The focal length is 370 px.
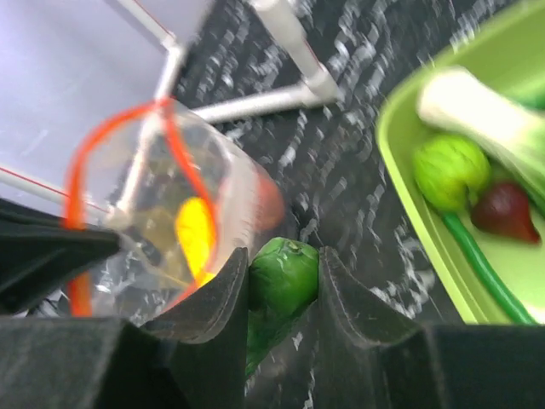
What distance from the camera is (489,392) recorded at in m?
0.029

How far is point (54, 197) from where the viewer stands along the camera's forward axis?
54.8 cm

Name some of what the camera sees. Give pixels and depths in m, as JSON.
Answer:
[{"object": "small dark eggplant", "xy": [506, 212], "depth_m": 0.300}]

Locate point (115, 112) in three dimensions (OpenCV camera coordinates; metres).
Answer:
(-0.313, -0.183, 0.752)

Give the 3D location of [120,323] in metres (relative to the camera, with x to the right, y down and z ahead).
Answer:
(-0.015, 0.012, 0.037)

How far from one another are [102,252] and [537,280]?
1.154ft

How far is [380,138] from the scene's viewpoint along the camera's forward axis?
0.358 meters

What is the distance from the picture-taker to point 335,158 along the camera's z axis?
0.475 meters

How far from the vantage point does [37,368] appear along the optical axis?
0.032m

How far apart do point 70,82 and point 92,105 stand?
2.11 inches

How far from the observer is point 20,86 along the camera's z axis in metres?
0.627

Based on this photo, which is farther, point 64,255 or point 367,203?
point 367,203

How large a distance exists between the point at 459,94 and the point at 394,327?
1.039ft

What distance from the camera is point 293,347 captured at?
40.5 centimetres

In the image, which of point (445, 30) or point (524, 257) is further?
point (445, 30)

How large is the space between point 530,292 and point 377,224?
0.514ft

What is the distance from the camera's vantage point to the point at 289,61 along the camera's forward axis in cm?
60.5

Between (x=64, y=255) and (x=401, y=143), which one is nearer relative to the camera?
(x=64, y=255)
